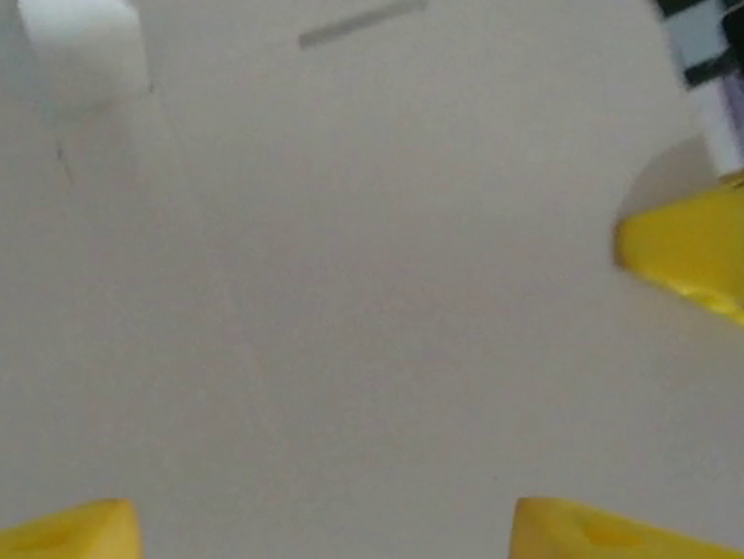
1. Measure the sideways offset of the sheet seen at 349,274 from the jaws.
0.8 cm to the right
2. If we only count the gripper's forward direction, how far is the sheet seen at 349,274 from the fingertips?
12.3 cm
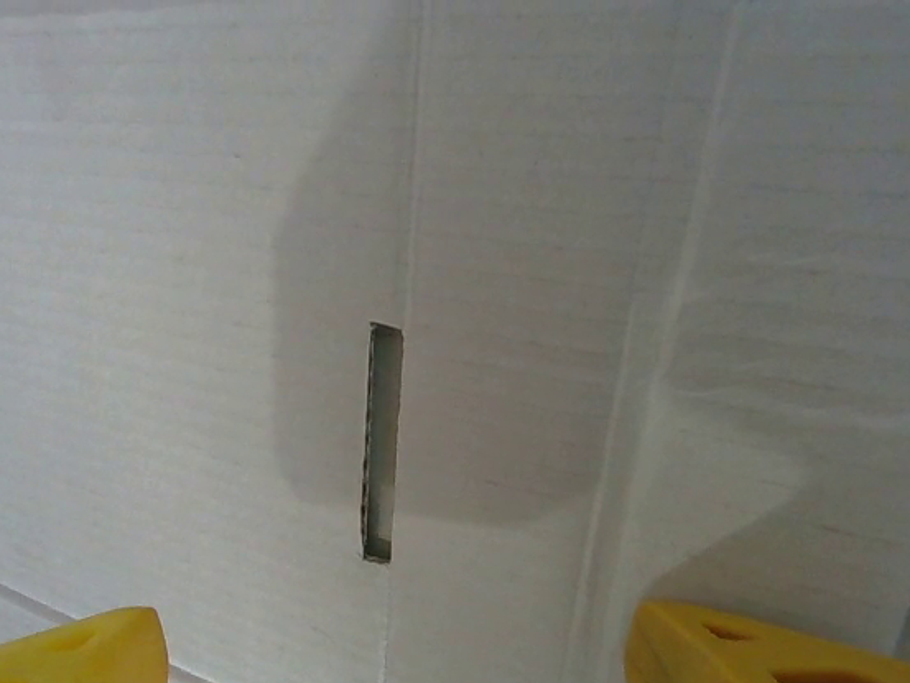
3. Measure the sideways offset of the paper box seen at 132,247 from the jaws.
4.7 cm to the left
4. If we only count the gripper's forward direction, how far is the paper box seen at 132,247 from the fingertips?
4.7 cm
